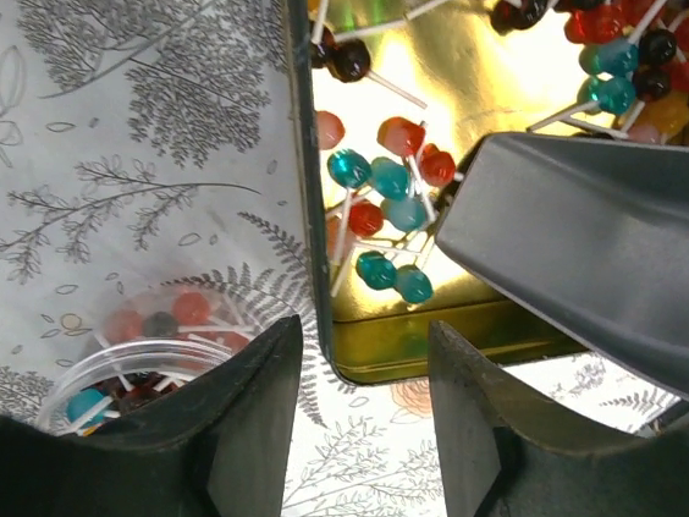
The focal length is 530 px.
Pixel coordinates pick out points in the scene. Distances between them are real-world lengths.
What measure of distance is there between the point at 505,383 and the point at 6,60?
190 millimetres

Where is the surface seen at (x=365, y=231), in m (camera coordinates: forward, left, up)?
(0.215, -0.009, 0.011)

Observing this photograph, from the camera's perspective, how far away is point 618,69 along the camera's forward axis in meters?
0.20

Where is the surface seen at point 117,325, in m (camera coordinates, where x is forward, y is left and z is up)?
(0.210, 0.089, -0.026)

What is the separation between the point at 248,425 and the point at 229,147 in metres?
0.14

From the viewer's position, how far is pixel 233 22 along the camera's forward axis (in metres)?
0.19

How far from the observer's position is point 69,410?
20.0cm

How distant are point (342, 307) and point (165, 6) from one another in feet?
0.43

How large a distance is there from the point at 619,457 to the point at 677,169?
6.40 inches

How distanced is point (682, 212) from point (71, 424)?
234 millimetres

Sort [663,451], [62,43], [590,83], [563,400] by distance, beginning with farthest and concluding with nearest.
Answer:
[563,400], [590,83], [62,43], [663,451]

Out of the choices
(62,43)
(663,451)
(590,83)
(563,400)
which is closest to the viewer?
(663,451)

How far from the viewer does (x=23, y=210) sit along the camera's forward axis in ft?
0.65

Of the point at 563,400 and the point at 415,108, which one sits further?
the point at 563,400

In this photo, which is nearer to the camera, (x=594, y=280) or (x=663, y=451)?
(x=663, y=451)

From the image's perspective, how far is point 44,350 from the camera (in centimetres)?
21.8

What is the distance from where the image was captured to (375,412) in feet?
0.83

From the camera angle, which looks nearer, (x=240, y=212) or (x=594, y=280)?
(x=594, y=280)

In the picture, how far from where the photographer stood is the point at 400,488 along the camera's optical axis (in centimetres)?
27.3

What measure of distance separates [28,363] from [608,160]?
0.784ft

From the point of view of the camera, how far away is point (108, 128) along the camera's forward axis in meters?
0.19

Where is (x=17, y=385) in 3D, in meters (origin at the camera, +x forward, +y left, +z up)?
(0.221, 0.135, -0.053)

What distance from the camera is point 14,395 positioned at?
0.729 feet
